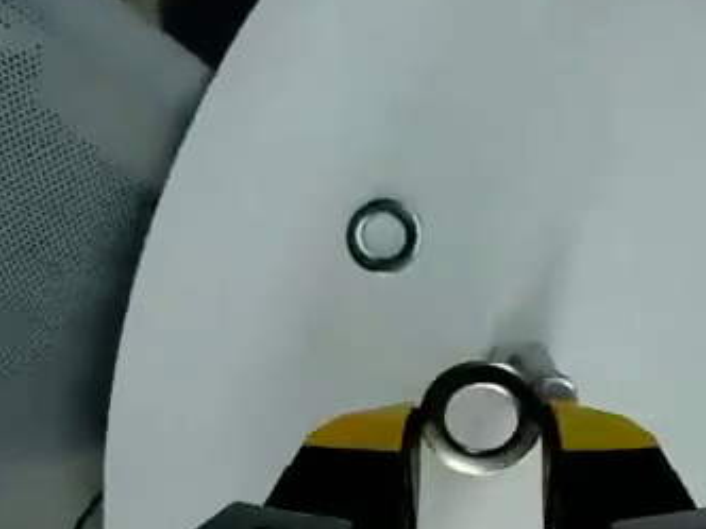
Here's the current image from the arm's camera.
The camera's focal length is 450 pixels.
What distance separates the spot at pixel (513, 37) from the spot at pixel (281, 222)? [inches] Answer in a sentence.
It comes to 6.4 inches.
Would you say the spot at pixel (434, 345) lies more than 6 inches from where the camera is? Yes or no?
yes
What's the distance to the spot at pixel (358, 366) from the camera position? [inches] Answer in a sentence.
It's roughly 8.6 inches from the lens.
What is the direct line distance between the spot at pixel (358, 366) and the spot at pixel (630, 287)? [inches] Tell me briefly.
Around 5.6 inches, point to point.
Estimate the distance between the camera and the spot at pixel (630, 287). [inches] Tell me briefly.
Looks like 7.6 inches.
